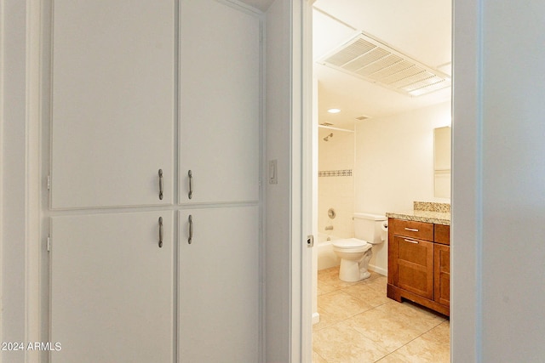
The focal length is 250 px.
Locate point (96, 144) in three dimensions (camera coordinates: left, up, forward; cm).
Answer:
(74, 16, 105)

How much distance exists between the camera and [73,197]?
1009 millimetres

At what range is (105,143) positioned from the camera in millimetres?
1062

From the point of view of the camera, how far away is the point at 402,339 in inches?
79.0

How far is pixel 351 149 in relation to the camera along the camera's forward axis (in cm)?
414

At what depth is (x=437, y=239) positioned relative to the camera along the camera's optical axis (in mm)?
2291

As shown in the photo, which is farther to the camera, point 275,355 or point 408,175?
point 408,175

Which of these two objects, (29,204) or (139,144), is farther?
(139,144)

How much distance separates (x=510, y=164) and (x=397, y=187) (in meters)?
3.06

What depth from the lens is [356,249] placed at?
3.11 metres

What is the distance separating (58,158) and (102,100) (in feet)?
0.96

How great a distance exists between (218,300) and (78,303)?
0.60m

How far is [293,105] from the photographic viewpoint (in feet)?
4.08

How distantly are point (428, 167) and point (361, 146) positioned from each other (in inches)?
42.5

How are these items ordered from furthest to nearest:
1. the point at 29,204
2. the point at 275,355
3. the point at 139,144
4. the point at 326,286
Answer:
the point at 326,286, the point at 275,355, the point at 139,144, the point at 29,204

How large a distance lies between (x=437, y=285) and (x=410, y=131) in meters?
1.90

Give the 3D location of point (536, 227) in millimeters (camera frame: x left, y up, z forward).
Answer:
(-572, -100, 539)

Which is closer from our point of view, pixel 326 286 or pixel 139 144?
pixel 139 144

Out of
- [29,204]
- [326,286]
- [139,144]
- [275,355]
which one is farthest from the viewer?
[326,286]

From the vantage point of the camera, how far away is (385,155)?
3574 millimetres

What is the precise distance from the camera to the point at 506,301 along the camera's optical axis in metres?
0.58

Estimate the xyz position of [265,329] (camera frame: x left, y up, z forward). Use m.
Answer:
(0.04, -0.86, 1.44)

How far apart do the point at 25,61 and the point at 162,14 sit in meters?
0.59
